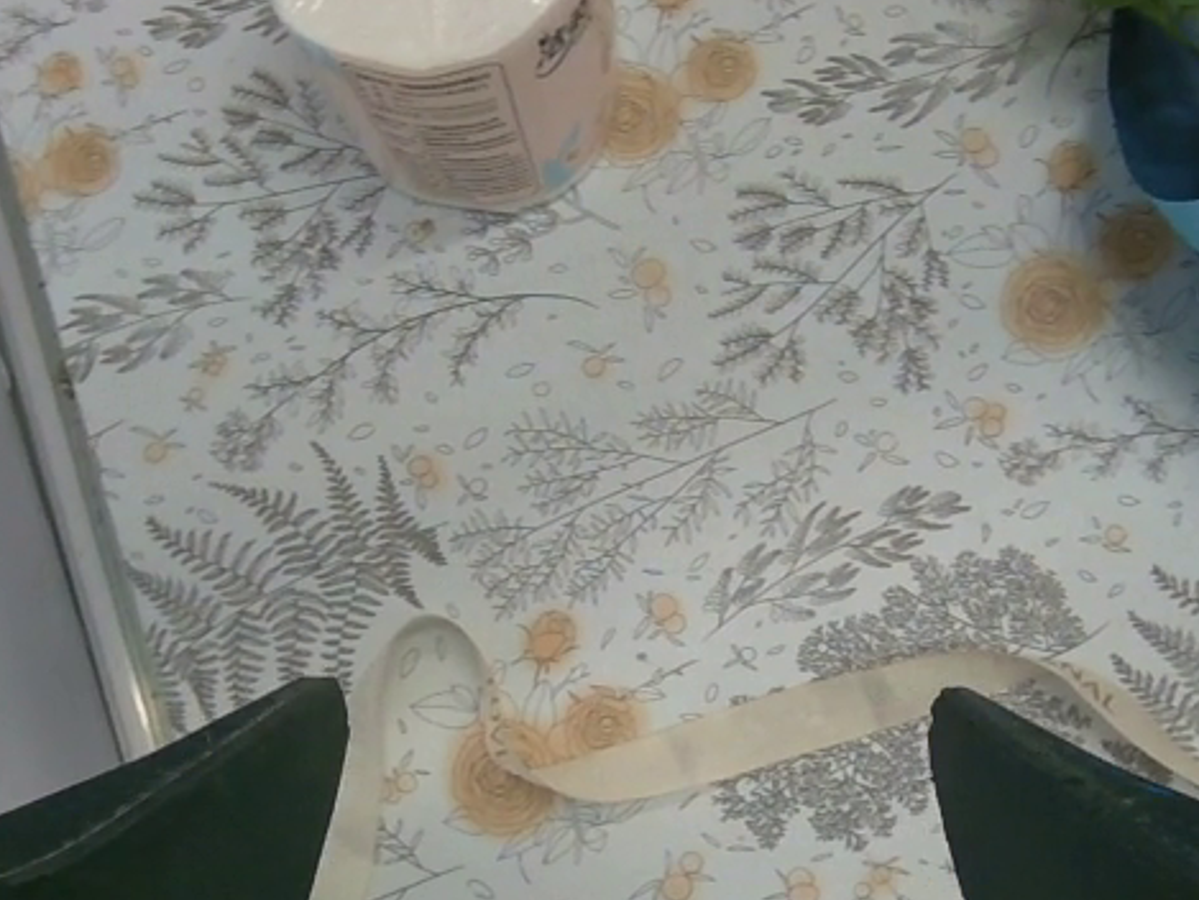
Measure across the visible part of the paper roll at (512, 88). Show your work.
Real span: about 10.0 cm
Endpoints: (328, 88), (612, 88)
Span in the image = 612 - 328 = 284 px
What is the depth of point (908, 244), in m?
0.39
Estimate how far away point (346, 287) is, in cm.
39.7
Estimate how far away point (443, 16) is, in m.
0.29
